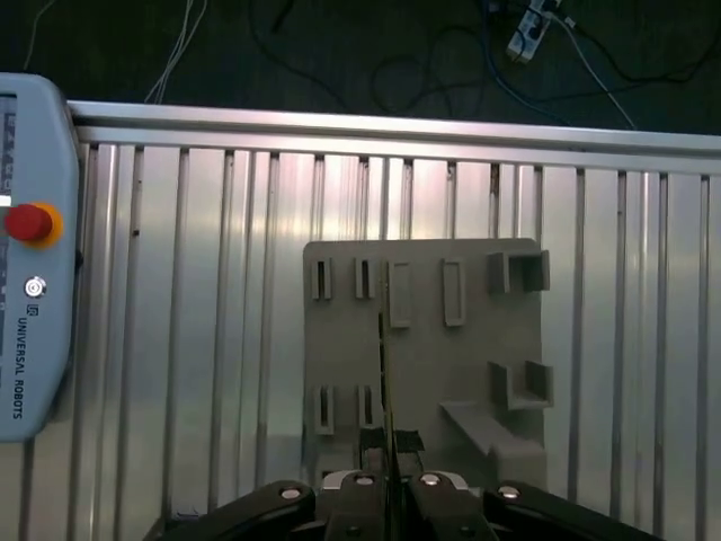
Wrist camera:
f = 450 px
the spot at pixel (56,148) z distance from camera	35.6cm
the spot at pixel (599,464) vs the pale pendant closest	the pale pendant
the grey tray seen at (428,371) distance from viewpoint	38.5cm
